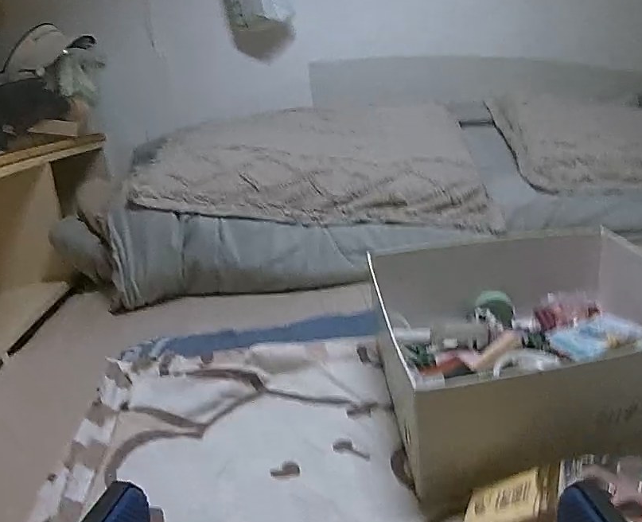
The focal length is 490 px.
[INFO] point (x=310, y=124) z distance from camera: 107.5 cm
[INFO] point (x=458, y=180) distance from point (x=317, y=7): 63.4 cm
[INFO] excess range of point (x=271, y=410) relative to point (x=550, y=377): 19.1 cm
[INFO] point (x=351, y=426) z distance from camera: 44.5 cm
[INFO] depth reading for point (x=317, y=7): 115.6 cm
